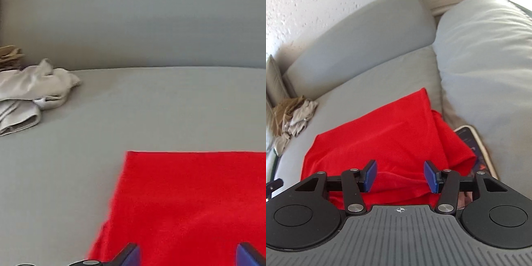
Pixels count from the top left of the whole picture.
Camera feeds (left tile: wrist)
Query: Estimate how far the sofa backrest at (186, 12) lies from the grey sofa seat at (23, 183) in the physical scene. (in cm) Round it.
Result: Roughly 45 cm.
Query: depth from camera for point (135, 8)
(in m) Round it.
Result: Roughly 0.61 m.
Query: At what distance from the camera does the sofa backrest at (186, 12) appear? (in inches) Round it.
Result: Roughly 23 in.
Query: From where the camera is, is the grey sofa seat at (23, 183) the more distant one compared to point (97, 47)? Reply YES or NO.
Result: NO.
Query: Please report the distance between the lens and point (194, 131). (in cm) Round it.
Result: Roughly 42 cm.
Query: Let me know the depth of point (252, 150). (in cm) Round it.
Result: Roughly 37 cm.
